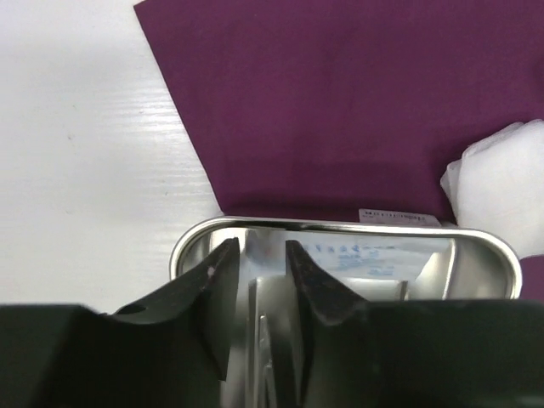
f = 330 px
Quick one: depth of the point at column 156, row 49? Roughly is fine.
around 16 centimetres

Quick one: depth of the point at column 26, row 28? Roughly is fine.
around 16 centimetres

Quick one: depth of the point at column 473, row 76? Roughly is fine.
around 16 centimetres

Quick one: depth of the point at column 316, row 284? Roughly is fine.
around 9 centimetres

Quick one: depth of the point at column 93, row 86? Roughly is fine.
around 17 centimetres

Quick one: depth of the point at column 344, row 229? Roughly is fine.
around 14 centimetres

